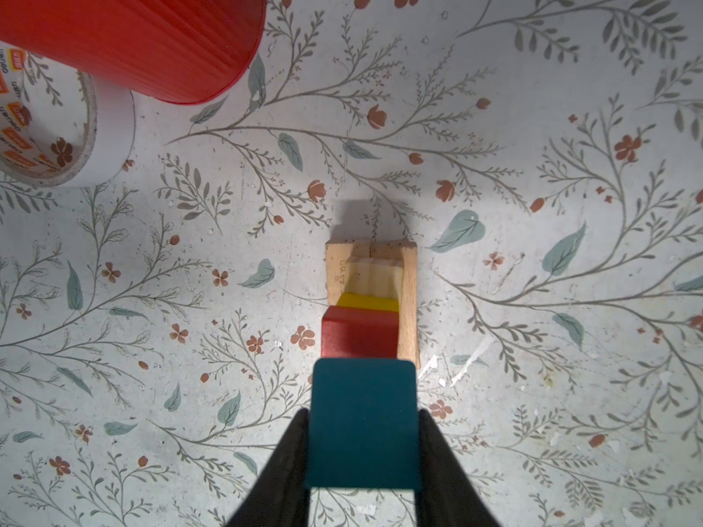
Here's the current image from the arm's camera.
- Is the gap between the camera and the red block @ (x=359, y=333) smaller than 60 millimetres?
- no
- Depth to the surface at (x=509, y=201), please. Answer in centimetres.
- 17 centimetres
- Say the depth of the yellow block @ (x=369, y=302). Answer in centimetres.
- 14 centimetres
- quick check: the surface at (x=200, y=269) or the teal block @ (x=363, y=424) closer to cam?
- the teal block @ (x=363, y=424)
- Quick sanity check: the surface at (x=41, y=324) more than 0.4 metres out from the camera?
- no
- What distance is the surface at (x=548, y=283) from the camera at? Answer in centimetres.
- 17 centimetres
